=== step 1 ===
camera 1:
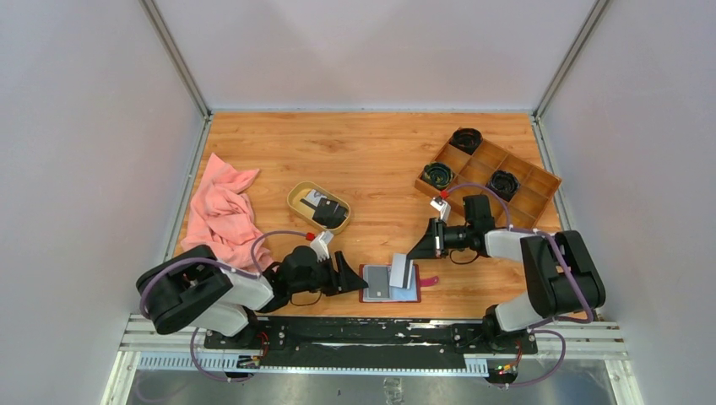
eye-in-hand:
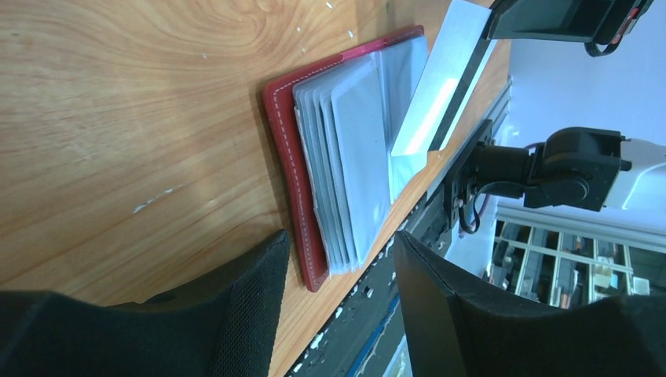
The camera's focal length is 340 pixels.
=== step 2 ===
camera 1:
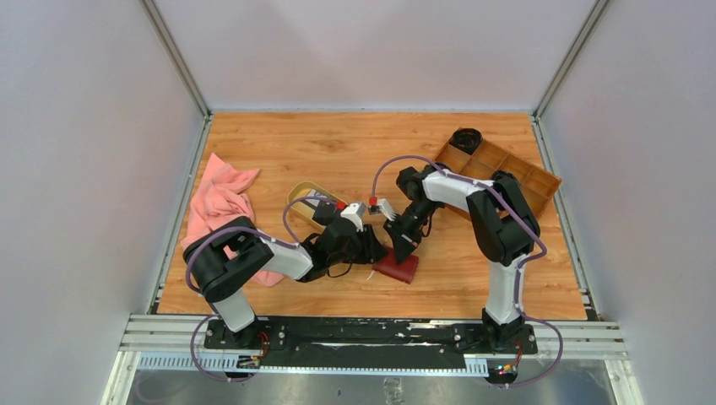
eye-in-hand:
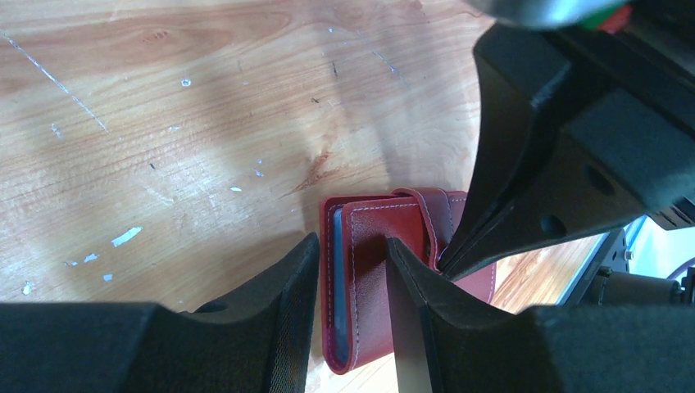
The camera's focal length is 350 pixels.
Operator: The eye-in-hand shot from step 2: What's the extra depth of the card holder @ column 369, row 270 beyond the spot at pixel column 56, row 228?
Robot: Around 46 mm
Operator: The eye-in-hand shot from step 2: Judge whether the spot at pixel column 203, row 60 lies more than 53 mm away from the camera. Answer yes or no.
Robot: Yes
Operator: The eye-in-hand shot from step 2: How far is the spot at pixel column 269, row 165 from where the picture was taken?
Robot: Around 140 mm
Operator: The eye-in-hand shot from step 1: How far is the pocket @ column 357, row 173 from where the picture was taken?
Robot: Around 157 mm
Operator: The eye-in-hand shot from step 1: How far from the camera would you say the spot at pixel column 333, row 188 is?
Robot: Around 149 mm
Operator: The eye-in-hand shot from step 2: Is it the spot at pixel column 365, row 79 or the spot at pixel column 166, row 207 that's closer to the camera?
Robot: The spot at pixel column 166, row 207
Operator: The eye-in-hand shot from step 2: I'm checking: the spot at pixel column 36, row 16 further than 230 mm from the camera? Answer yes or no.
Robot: No
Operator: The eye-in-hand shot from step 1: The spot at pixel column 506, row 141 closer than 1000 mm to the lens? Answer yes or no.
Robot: Yes
